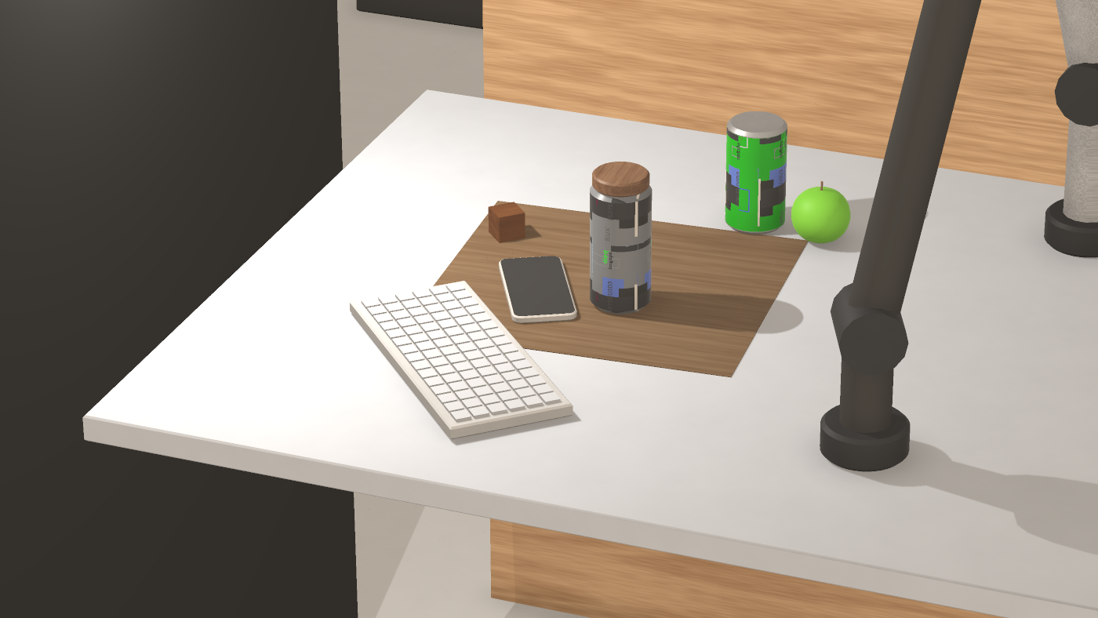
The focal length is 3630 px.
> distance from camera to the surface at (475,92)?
~21.1 ft
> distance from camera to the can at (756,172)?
~12.9 ft
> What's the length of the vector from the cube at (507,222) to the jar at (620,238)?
~0.8 ft
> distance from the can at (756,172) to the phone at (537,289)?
~0.9 ft
